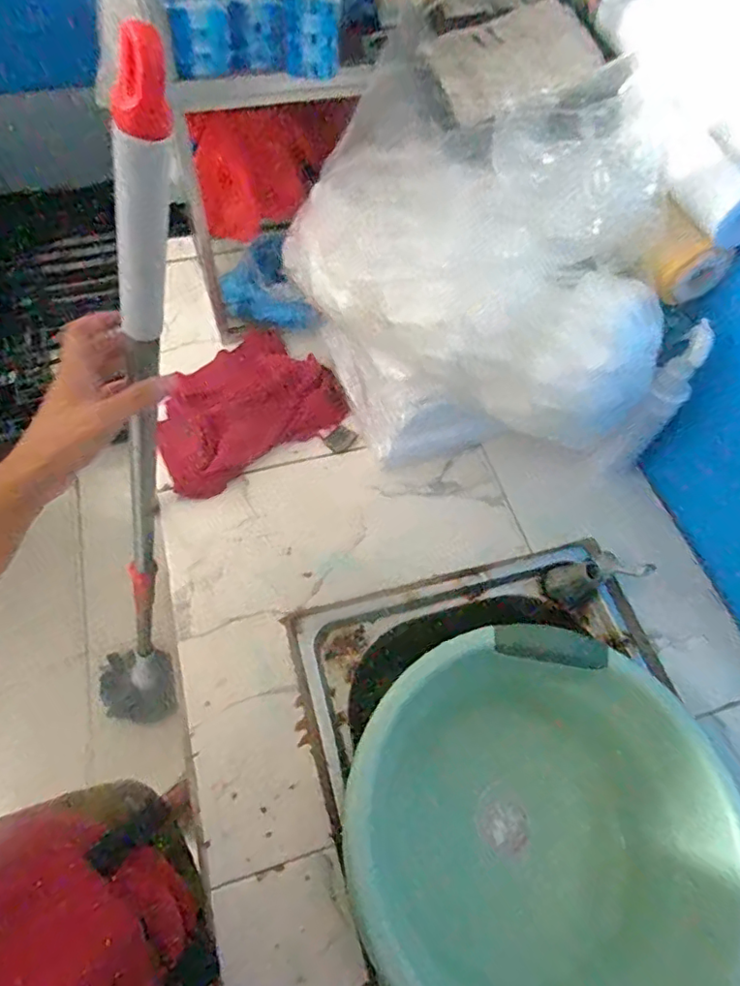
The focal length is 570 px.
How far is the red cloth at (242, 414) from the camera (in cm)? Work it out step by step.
Opposite edges: (164, 465), (331, 371)
True size: about 24.8 cm
Size in the image = sqrt((331 - 164)^2 + (465 - 371)^2) = 192 px
Depth = focal length * true size / size in the image = 570 * 24.8 / 192 = 73.6 cm
